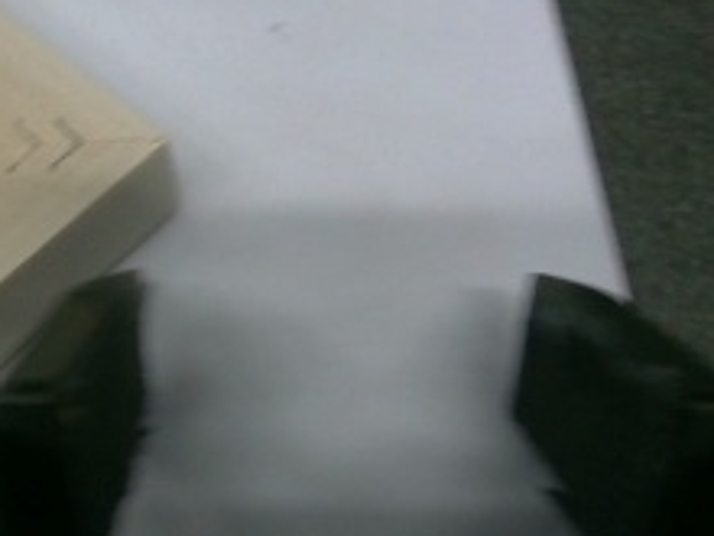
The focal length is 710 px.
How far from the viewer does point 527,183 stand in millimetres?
143

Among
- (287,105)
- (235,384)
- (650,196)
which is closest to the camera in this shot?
(235,384)

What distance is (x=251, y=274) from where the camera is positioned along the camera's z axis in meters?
0.12

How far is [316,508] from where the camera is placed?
0.11 m

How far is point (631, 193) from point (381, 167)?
0.94 m

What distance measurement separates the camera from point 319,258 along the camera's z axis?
0.13 m

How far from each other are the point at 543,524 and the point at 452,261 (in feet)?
0.15

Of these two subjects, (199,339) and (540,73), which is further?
(540,73)

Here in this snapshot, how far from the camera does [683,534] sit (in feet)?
0.24

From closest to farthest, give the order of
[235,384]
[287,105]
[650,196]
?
[235,384] < [287,105] < [650,196]

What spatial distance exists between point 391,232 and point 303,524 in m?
0.05

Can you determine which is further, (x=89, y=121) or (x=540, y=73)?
(x=540, y=73)

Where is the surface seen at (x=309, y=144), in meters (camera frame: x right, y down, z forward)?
(-0.010, -0.024, 0.140)

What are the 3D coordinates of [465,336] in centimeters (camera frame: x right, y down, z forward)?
(1.8, 1.2, 12.4)

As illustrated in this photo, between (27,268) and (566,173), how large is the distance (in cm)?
10.3

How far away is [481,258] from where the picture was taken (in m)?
0.13

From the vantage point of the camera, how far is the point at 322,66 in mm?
150

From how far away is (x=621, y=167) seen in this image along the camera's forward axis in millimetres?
1023

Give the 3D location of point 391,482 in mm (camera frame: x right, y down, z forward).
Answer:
(5, 34, 111)

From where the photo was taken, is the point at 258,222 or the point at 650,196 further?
the point at 650,196

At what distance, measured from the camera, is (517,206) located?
0.14 m

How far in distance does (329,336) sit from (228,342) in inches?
0.68

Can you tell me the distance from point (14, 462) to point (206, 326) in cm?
5.4
